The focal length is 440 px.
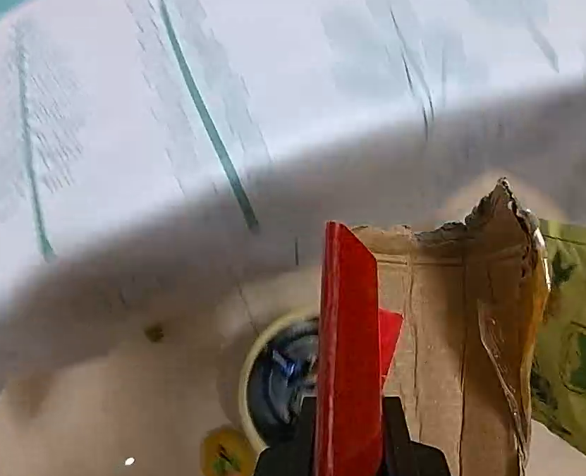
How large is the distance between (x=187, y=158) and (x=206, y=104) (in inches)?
1.04

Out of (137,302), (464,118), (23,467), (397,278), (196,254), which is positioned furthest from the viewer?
(23,467)

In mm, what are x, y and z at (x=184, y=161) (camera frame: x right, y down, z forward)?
(-44, -32, 171)

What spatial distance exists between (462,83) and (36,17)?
0.785ft

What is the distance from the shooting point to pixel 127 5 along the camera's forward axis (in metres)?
0.199

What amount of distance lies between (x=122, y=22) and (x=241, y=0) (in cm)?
6.2

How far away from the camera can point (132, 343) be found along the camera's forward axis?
779mm

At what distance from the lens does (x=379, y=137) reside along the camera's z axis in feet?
0.602

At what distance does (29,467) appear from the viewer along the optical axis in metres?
0.697

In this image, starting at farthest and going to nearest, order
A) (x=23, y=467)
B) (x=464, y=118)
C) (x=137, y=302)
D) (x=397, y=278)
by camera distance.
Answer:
(x=23, y=467) > (x=137, y=302) > (x=464, y=118) > (x=397, y=278)

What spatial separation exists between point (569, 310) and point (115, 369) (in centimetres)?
79.3

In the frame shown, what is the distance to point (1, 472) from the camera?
0.689 meters

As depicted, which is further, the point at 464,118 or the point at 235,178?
the point at 464,118

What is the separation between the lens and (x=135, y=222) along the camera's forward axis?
0.549 ft

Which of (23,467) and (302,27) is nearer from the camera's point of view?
(302,27)

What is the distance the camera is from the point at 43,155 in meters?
0.174

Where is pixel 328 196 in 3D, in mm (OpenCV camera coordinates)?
(17, -21, 215)

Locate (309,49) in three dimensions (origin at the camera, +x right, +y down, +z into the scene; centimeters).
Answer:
(0.6, -8.7, 18.7)

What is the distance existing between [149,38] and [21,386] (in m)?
0.843

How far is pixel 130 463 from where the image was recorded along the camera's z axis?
713mm

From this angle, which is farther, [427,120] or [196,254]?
[196,254]

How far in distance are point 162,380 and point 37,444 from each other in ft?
1.078

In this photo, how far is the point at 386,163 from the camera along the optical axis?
0.663 ft
